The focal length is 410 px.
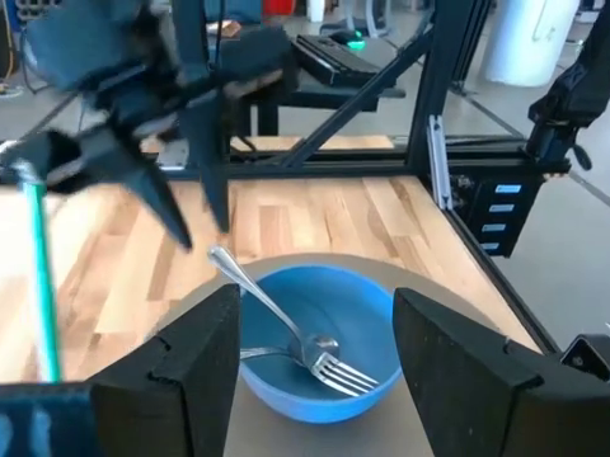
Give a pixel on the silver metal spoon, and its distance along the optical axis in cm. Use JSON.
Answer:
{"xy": [323, 344], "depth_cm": 39.2}

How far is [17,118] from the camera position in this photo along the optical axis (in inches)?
121.31

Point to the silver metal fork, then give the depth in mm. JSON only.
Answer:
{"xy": [347, 373], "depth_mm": 367}

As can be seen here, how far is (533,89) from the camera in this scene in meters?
3.872

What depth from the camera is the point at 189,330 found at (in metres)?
0.076

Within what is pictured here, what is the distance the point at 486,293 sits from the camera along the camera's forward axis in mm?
487

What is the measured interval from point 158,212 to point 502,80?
14.332 feet

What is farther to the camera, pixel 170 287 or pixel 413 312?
pixel 170 287

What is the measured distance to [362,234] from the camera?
0.576m

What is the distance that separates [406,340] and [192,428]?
0.173 ft

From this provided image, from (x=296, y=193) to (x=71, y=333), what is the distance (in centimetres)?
37.7

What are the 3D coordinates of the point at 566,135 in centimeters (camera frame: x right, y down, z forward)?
(43.9, -15.7, 71.3)

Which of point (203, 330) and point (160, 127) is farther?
point (160, 127)

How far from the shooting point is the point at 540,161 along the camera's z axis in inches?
28.94

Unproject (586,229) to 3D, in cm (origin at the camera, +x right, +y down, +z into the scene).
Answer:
(133.1, 0.4, 200.4)

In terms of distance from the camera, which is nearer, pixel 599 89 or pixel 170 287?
pixel 170 287

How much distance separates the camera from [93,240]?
0.533 m

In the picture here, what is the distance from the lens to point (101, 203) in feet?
1.991

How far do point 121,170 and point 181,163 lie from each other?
44.3 cm
